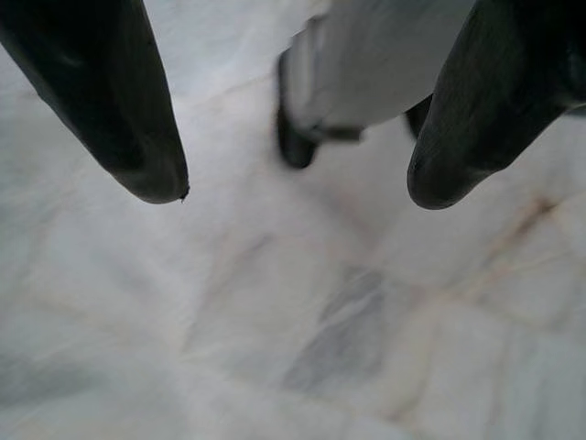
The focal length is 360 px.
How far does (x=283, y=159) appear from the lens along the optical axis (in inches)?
23.90

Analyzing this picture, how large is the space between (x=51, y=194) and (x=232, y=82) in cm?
33.9

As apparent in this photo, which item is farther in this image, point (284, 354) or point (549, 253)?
point (549, 253)

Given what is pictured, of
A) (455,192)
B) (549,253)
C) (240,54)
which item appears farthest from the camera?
(549,253)

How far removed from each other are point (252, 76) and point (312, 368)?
1.647 ft

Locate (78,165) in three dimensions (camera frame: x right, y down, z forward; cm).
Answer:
(-34.3, -9.8, 57.4)

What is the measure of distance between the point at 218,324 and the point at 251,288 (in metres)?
0.08

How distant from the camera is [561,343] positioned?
2.701ft

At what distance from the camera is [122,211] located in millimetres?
578

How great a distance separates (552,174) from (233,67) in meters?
0.68

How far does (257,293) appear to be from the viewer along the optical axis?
1.999 feet

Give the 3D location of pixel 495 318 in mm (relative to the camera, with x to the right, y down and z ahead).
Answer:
(431, 194, 767)

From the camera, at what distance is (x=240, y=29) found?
58.9cm

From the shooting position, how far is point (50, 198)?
56.9 cm

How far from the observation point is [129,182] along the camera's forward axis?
93mm

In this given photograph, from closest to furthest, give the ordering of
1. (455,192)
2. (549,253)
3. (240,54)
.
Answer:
1. (455,192)
2. (240,54)
3. (549,253)

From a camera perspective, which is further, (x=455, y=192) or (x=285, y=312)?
(x=285, y=312)

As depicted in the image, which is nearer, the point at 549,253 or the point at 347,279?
the point at 347,279

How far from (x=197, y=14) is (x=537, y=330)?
93.5 cm

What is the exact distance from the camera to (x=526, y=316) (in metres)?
0.80

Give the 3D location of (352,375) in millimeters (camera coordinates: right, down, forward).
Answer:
(103, 260, 635)

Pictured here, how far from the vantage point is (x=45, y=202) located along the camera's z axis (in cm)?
56.8

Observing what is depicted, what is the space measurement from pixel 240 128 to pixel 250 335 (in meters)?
0.34
